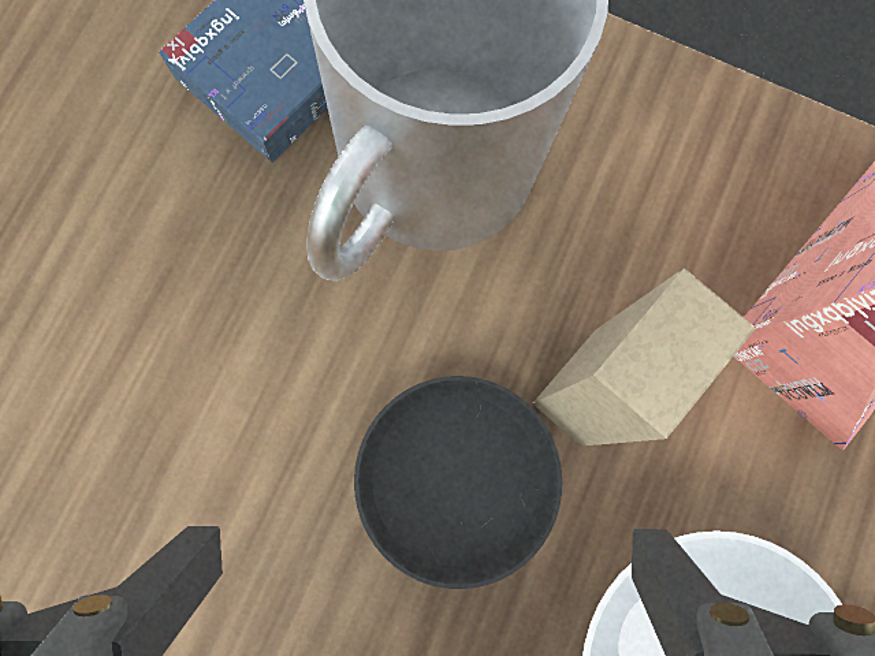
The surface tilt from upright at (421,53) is 0 degrees.
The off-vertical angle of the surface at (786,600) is 28 degrees.
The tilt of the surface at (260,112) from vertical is 90 degrees.
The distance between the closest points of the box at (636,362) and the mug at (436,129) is 5.5 cm.
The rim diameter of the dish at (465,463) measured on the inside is 7.1 cm.
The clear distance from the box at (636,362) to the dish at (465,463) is 0.4 cm.
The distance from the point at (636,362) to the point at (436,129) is 7.9 cm.
